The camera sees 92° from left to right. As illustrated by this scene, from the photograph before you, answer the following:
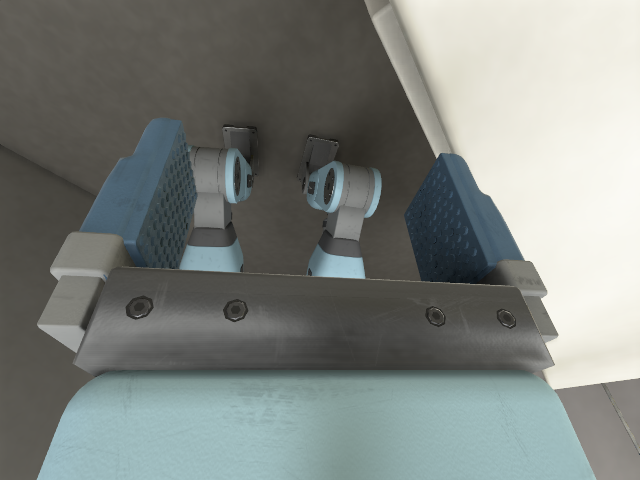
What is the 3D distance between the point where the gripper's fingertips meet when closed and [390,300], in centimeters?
7.4

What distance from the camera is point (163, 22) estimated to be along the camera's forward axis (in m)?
0.87

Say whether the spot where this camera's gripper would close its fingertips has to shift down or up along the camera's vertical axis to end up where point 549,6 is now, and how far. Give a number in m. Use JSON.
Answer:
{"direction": "up", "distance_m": 0.085}

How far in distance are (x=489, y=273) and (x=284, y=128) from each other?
115.8 cm

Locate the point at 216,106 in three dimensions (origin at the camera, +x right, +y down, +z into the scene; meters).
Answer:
(-0.358, -0.461, 1.075)

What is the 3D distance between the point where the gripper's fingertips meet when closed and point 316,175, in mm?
832

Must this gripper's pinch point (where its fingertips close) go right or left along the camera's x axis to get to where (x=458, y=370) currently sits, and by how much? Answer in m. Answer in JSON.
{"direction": "right", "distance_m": 0.032}

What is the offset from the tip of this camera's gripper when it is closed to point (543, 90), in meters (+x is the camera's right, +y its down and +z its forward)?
(0.134, -0.061, 0.054)

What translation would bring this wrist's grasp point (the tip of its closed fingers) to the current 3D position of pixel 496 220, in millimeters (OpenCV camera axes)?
(61, 20, -27)

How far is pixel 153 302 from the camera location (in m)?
0.06

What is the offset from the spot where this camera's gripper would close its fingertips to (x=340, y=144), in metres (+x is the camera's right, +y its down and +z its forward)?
(0.084, -0.349, 1.096)

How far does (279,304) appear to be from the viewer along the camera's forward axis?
0.06m

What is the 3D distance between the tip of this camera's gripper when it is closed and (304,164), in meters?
1.17

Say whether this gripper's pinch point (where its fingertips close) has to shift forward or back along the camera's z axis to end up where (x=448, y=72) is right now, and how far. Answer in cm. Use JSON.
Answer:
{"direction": "forward", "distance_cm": 4.3}

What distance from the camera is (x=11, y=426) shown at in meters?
0.92

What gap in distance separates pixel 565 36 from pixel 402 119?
3.477 feet

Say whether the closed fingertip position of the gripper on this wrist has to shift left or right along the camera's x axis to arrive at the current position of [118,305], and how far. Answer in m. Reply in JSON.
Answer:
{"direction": "left", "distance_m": 0.035}

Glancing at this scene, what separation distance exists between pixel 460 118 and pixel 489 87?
2.2 cm

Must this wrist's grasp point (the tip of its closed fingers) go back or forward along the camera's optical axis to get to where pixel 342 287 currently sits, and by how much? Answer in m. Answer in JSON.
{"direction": "back", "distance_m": 0.059}

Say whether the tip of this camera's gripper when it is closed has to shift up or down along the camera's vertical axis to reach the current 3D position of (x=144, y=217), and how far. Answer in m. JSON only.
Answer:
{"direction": "down", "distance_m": 0.021}
